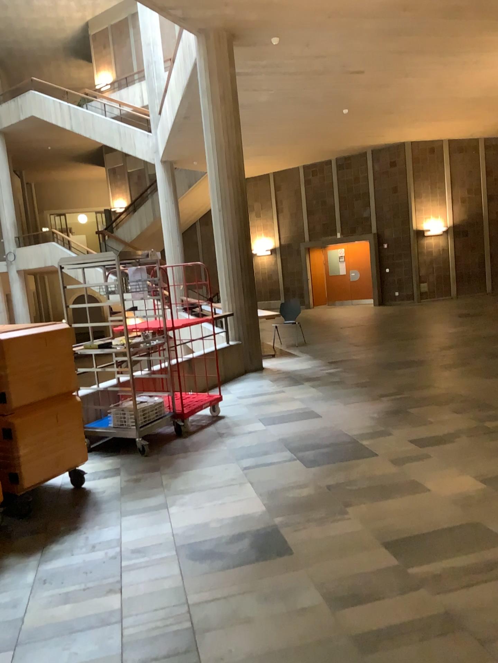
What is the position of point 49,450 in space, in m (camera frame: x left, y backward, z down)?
(1.41, -3.87, 0.85)

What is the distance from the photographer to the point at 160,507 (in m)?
3.65

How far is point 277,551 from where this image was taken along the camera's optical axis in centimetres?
296

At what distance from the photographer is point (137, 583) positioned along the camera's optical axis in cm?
277

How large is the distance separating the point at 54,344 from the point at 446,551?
282 cm

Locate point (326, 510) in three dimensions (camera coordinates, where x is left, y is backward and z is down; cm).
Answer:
(-47, -340, 111)

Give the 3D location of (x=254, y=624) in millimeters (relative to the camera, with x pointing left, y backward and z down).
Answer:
(-18, -2375, 1269)

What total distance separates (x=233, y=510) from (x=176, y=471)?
90cm

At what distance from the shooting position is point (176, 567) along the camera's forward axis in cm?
289

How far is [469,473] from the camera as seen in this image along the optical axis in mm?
3721

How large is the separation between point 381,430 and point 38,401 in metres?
2.79

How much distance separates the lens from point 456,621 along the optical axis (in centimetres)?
228

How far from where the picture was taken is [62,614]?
2590 mm

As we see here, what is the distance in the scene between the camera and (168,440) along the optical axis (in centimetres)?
495

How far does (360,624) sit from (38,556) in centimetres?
187

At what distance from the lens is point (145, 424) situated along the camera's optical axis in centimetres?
498
